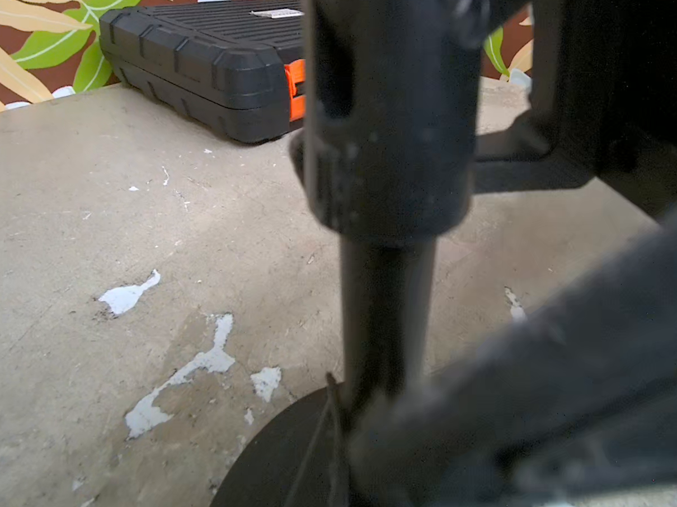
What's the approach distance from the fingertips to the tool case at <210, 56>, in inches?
11.0 inches or so.

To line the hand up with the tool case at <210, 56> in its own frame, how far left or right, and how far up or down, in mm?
It's 148 millimetres to the left and 50 millimetres up.

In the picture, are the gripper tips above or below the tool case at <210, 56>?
In the picture, the gripper tips are below the tool case at <210, 56>.

